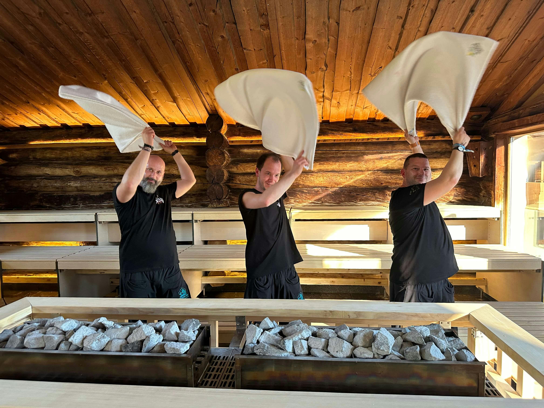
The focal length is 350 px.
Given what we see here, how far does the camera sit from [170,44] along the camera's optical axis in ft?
10.8

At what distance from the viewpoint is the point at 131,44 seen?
332 centimetres

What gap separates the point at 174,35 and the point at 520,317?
12.4 ft

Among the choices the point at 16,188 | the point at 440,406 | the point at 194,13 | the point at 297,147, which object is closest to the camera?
the point at 440,406

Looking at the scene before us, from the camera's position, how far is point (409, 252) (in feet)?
7.45

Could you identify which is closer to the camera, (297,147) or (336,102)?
(297,147)

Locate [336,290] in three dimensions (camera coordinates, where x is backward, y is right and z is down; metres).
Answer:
(-5.13, 0.96, 1.29)

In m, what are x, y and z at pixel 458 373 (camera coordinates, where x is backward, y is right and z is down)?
(-1.11, 0.60, 0.55)

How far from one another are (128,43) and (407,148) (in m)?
3.71

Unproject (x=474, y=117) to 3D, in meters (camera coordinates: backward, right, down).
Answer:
(-4.48, 2.63, -1.12)

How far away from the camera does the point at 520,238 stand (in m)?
4.17

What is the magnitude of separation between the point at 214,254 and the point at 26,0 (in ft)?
9.23

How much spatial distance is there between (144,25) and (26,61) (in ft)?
5.06

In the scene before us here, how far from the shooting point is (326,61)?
354 centimetres

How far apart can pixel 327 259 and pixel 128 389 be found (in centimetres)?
276

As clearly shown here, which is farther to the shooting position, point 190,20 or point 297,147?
point 190,20

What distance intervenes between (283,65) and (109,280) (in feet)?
11.1

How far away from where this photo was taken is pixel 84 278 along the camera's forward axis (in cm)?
409

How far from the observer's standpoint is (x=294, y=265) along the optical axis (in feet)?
9.87

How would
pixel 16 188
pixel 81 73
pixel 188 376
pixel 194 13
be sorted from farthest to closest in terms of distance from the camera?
pixel 16 188 > pixel 81 73 > pixel 194 13 > pixel 188 376

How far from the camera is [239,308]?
64.3 inches

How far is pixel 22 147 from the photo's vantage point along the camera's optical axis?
5160 mm

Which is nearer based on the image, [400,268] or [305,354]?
[305,354]
